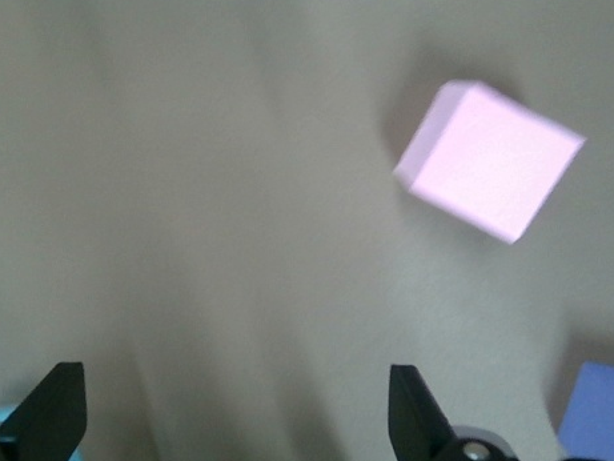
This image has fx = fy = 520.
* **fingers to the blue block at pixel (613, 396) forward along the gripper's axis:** 138 mm.
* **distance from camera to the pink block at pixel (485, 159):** 261 mm.
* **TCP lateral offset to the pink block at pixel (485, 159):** 120 mm right.
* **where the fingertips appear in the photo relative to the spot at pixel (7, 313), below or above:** Below.
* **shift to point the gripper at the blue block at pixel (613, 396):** 217 mm right / 69 mm down.
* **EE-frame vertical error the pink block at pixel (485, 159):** 74 mm up.
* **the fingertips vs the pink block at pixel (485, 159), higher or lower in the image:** Lower.
